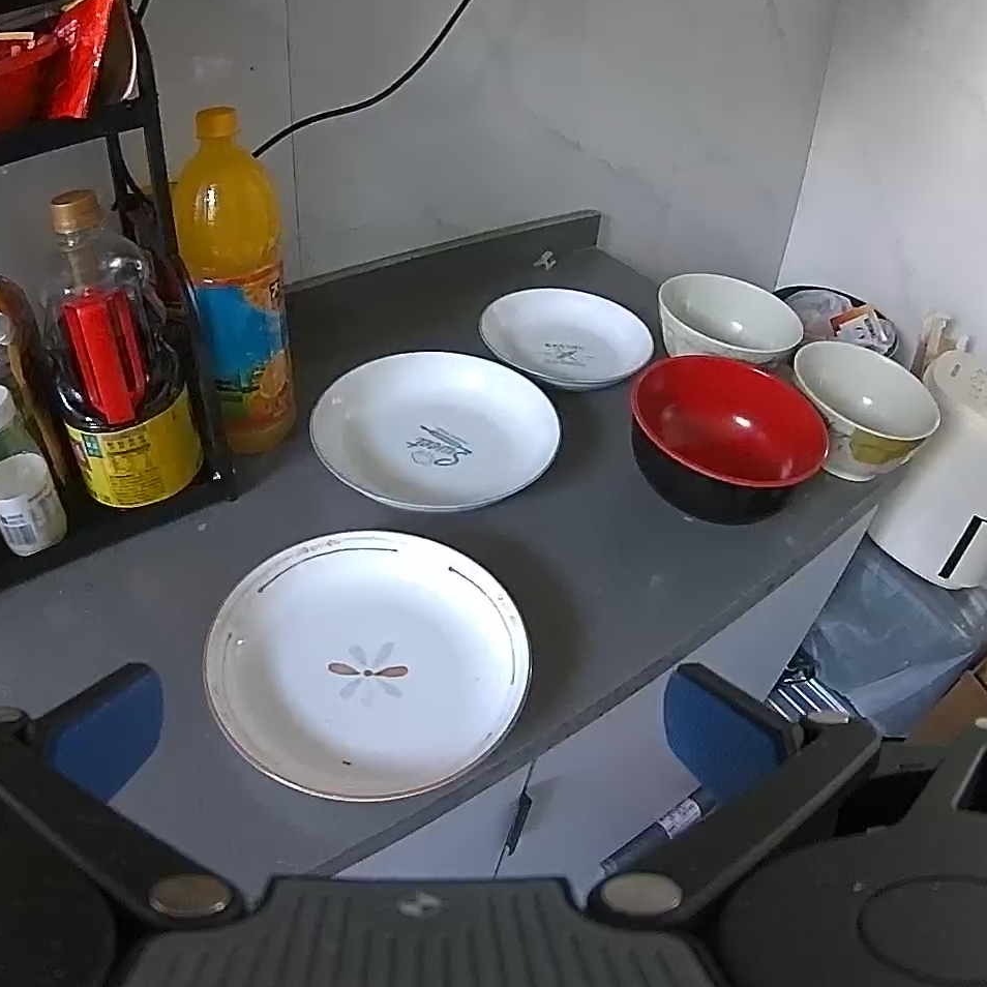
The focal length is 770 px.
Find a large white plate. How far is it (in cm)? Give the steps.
Location: (369, 657)
Edges: (204, 666), (529, 666)
Span in pixels = 529 − 204 = 325 px
Actual span ≈ 20.9 cm
Depth = focal length × actual span / span in pixels = 770 × 20.9 / 325 = 49.5 cm
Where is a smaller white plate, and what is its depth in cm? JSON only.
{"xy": [570, 339], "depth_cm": 81.5}
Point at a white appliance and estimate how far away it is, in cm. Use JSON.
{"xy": [955, 508], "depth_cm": 81.7}
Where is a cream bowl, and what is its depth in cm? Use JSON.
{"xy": [869, 396], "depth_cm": 69.1}
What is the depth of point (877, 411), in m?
0.684
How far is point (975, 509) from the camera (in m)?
0.798
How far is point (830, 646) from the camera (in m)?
1.017
